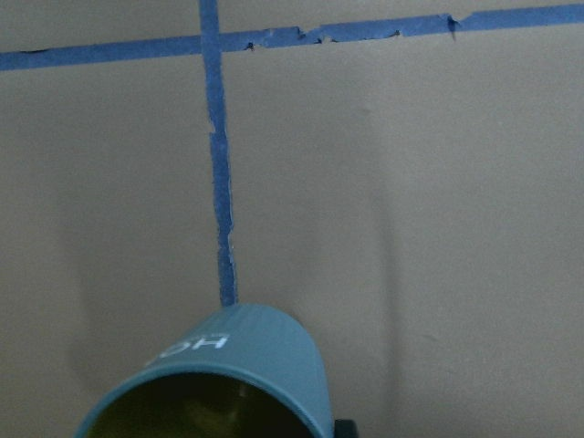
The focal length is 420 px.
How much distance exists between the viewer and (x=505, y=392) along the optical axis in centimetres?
22.5

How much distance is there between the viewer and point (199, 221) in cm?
22.6

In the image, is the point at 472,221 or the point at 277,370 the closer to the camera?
the point at 277,370

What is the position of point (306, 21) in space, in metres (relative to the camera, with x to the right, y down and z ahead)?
(0.007, -0.103, 0.222)

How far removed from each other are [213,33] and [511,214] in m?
0.184

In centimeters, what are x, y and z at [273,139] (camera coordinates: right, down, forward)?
(-1.1, -4.2, 22.4)

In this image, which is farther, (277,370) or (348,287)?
(348,287)

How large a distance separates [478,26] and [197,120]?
0.510ft

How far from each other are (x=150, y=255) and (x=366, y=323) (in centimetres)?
12.2

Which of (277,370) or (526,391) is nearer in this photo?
(277,370)

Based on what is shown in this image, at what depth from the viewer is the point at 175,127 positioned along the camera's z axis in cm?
22.5

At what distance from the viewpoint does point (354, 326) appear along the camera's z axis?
226mm

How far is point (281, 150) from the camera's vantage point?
0.224 m

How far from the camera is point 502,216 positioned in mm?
222

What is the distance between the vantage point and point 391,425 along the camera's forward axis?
22.7 cm

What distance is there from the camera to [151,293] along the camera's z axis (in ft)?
0.748

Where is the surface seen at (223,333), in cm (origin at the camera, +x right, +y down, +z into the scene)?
(-2.9, 4.8, 17.5)

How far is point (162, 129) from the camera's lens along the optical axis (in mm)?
225

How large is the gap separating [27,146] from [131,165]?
58 millimetres

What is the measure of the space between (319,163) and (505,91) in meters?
0.104

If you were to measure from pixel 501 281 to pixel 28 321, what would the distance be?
0.840 feet
